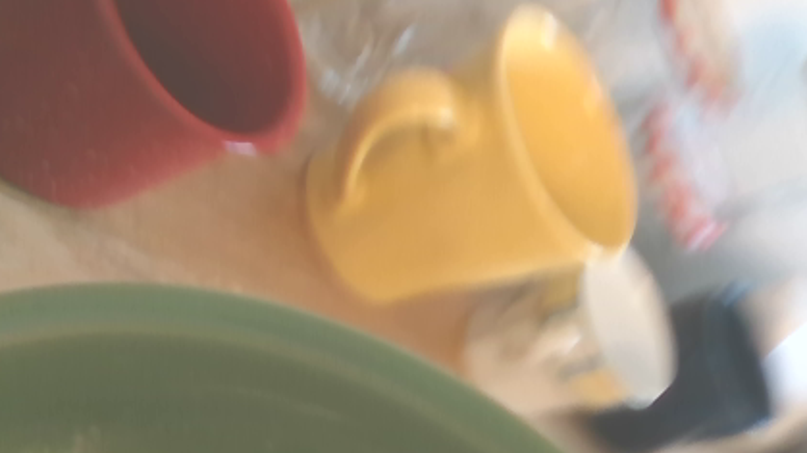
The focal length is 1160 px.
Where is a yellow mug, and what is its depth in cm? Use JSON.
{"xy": [488, 172], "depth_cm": 40.2}
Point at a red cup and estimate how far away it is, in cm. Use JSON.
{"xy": [128, 54], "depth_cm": 32.4}
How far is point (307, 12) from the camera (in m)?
0.499
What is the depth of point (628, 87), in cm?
55.3
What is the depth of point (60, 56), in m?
0.332
